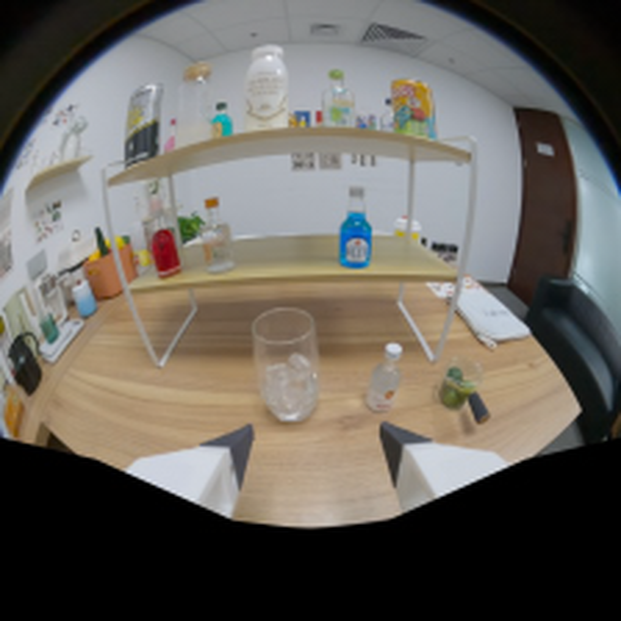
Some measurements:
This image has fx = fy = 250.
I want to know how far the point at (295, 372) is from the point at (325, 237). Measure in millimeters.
About 286 mm.
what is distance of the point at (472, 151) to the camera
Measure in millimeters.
About 185 mm.
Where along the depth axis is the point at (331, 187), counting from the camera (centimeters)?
About 183.3 cm.
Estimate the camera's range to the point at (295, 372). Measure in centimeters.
About 23.0 cm.
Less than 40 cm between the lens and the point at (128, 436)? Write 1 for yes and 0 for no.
1
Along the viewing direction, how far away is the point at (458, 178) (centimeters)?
About 172.3 cm.
